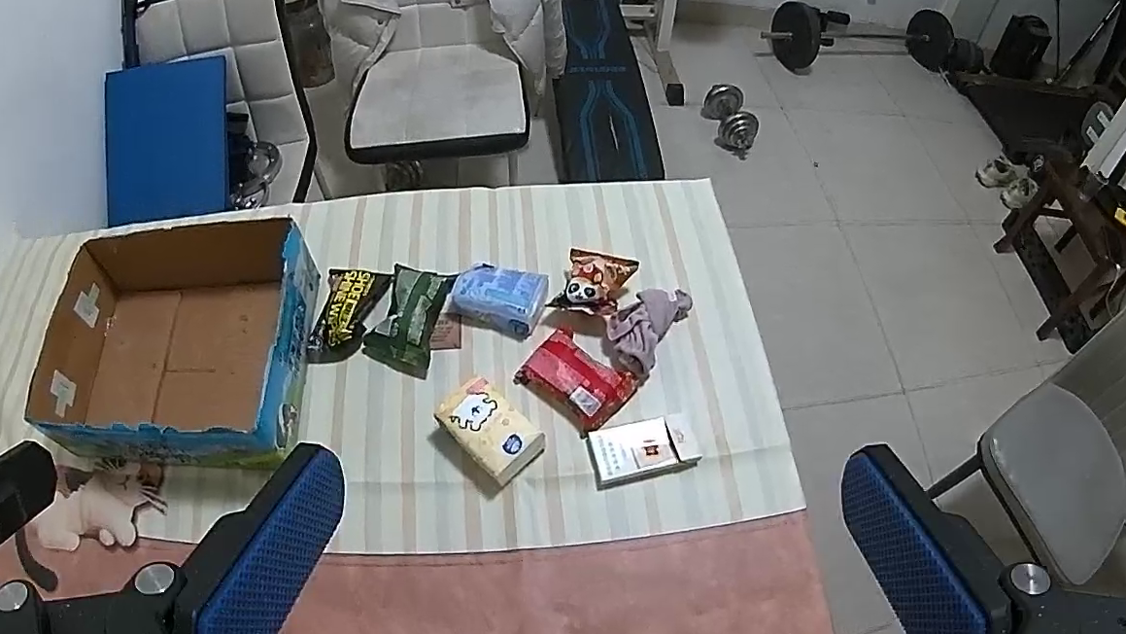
Prompt: If I'm facing the camera, should I look to my right or left of the cat plush to find the blue tissue pack at (500, 296)?
Response: left

Prompt: Dragging the mouse pointer from the cat plush to the yellow tissue pack at (491, 430) in this image, which way would it move, left or right?
Response: right

Prompt: Which side of centre would the open cardboard box at (175, 342) appear on in a copy of this photo wrongly mirrored left-to-right twice, right or left?
Response: left

